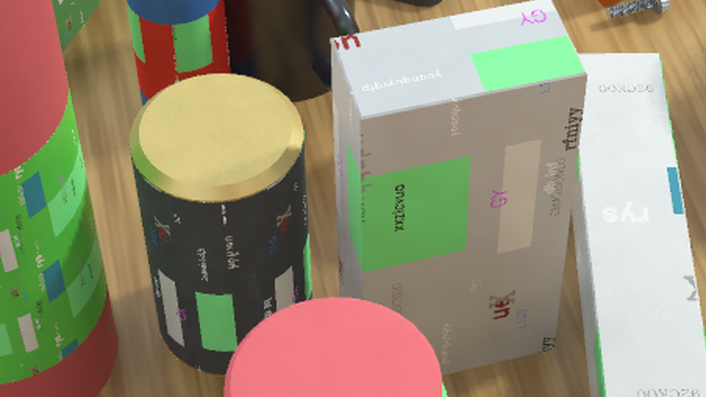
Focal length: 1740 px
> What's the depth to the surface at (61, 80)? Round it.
about 62 centimetres
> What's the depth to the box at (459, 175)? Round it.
about 64 centimetres
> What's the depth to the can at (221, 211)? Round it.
about 66 centimetres
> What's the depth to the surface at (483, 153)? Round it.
about 64 centimetres
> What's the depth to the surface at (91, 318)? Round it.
about 71 centimetres
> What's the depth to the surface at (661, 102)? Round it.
about 79 centimetres
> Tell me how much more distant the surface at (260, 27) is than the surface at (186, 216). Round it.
about 15 centimetres
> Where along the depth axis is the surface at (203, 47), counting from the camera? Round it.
about 80 centimetres
